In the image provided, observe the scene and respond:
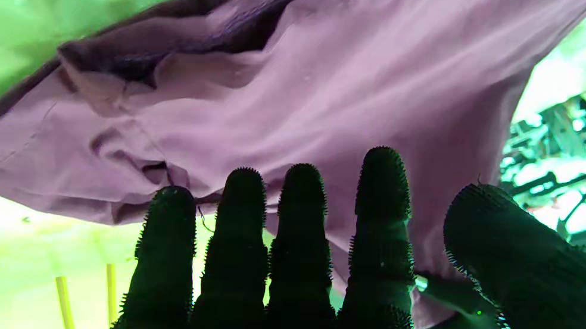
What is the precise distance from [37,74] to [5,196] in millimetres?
70

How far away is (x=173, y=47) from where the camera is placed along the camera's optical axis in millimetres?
108

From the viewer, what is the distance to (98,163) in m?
0.14

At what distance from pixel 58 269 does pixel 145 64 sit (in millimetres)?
376

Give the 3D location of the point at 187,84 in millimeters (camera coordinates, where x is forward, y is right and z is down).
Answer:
(119, -38, -29)

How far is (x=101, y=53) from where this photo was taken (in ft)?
0.33

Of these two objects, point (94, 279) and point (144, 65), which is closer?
point (144, 65)

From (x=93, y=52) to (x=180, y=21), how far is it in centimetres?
2.7

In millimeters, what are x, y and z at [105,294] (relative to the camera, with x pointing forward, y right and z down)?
(458, -267, 186)

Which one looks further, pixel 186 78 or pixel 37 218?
pixel 37 218

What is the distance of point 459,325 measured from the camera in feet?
1.11

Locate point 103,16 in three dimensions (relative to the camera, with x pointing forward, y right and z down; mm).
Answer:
(93, -53, -41)

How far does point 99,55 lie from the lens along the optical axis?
9.9 cm

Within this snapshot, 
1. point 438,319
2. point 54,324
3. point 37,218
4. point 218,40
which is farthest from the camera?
point 54,324

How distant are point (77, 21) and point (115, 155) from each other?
0.07 meters

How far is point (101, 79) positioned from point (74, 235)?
23.3cm

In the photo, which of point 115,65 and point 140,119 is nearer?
point 115,65

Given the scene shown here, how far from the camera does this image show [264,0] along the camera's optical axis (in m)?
0.10

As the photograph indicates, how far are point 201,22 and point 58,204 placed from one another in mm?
123

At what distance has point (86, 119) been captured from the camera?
4.68 inches

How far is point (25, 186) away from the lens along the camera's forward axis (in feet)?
0.45

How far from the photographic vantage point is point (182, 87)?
120 millimetres

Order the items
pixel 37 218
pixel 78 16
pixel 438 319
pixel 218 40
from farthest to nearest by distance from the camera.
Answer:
pixel 438 319, pixel 37 218, pixel 218 40, pixel 78 16
